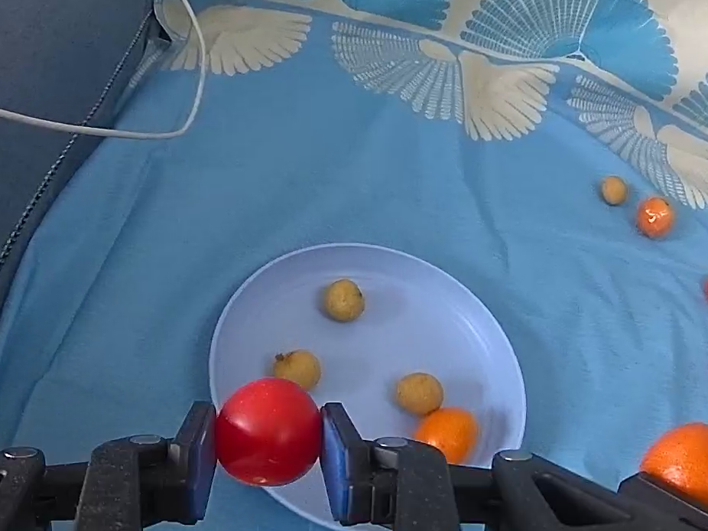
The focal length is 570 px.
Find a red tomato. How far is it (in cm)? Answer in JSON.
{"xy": [267, 431], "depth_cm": 13.3}
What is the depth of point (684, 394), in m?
0.36
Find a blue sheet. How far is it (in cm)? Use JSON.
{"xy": [297, 154], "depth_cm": 46.5}
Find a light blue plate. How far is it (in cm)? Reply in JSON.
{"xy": [420, 320], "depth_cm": 37.3}
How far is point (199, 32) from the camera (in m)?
0.56
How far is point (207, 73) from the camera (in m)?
0.53
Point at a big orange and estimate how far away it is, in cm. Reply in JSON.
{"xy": [692, 459], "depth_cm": 13.6}
